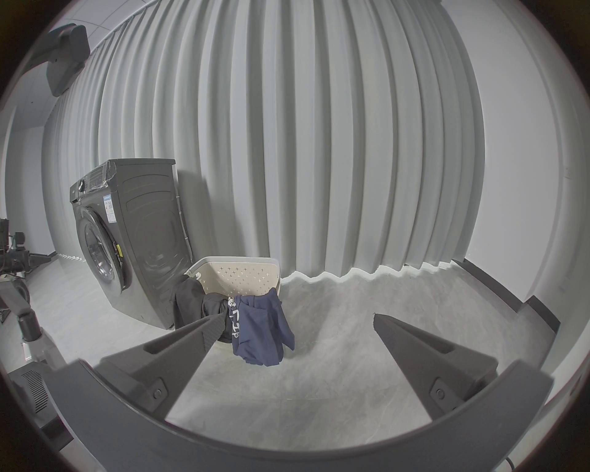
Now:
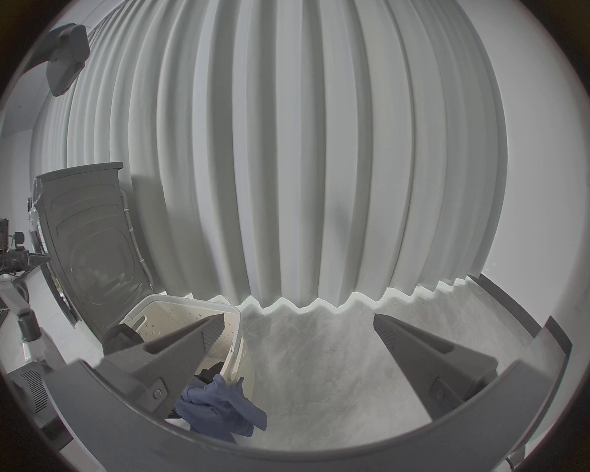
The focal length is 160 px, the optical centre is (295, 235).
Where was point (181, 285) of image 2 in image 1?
hidden
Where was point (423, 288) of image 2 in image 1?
[410, 267]
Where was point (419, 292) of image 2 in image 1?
[407, 270]
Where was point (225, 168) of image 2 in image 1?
[258, 169]
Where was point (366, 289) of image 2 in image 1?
[362, 264]
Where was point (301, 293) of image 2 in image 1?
[312, 265]
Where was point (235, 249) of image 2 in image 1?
[263, 230]
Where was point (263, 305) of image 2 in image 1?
[282, 276]
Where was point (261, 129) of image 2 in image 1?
[286, 143]
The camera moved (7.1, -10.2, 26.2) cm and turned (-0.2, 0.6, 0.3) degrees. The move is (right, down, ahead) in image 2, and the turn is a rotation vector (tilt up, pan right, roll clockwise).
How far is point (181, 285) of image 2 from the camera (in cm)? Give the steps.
In image 1: hidden, so can't triangulate
Depth ≈ 83.2 cm
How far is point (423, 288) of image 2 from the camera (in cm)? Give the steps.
In image 1: (410, 267)
Lens distortion: too large to triangulate
Depth ≈ 87.7 cm
